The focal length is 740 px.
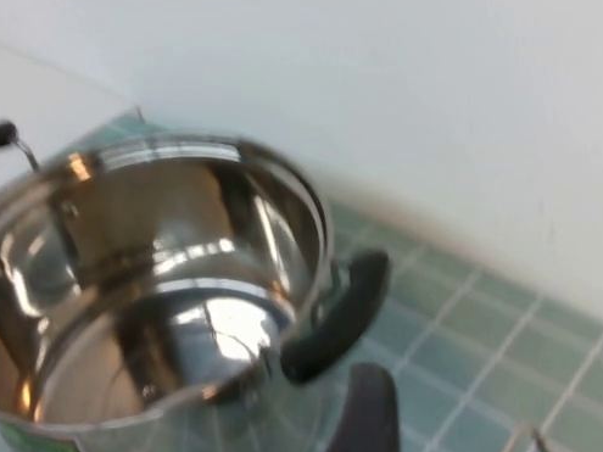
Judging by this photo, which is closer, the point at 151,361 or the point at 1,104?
the point at 151,361

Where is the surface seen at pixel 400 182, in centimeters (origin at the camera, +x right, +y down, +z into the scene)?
(7.8, -3.5, 58.3)

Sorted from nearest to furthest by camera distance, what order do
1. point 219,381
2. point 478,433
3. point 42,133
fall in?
point 219,381 < point 478,433 < point 42,133

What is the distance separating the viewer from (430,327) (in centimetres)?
52.4

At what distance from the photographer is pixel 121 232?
1.745ft

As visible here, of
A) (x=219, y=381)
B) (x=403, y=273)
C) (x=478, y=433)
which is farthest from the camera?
(x=403, y=273)

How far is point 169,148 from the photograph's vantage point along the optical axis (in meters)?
0.50

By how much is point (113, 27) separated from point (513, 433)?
531 millimetres

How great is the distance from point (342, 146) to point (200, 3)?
169 millimetres

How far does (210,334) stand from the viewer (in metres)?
0.53

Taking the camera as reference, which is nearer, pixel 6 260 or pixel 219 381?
pixel 219 381

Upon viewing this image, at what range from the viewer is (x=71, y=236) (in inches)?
20.23

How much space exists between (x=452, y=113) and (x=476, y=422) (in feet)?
0.66

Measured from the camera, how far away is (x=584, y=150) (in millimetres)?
451

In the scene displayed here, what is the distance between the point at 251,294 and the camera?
538 mm

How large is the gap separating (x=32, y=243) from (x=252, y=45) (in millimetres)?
239

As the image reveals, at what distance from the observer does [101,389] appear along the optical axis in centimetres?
50.4

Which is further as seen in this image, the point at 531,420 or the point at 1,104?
the point at 1,104

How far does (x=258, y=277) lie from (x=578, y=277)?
0.733 feet

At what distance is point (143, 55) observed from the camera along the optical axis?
2.402ft

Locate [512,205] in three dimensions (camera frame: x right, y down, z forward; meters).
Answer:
(0.147, -0.015, 0.519)

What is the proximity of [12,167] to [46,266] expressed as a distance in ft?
0.91

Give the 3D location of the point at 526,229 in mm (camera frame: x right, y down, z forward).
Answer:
(159, 3, 524)
